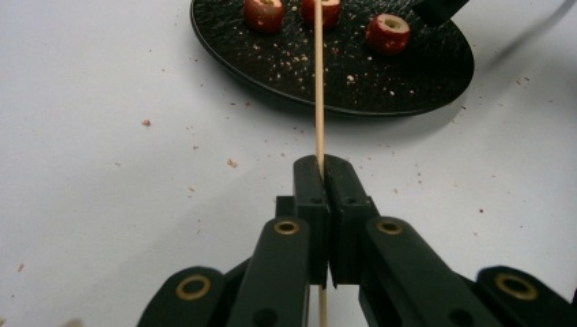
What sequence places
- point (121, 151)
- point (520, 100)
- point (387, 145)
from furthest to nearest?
point (520, 100), point (387, 145), point (121, 151)

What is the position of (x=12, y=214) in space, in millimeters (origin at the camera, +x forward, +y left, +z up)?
(124, 117, -21)

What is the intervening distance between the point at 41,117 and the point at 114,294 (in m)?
0.108

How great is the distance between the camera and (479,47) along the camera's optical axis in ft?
0.900

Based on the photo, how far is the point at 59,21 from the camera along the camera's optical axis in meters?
0.207

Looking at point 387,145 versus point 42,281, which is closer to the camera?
point 42,281

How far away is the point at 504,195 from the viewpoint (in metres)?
0.169

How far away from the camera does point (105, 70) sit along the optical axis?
18.5 cm

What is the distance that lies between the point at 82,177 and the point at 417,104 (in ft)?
0.598

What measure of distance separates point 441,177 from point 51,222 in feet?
0.643

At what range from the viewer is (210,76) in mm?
195

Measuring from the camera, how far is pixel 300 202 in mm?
79

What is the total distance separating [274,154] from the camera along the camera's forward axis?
0.535 ft

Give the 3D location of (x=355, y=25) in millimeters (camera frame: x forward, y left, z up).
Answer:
(248, -56, 117)

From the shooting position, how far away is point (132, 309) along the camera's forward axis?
110mm

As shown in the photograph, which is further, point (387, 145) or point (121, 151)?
point (387, 145)

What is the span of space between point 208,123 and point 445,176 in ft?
0.462
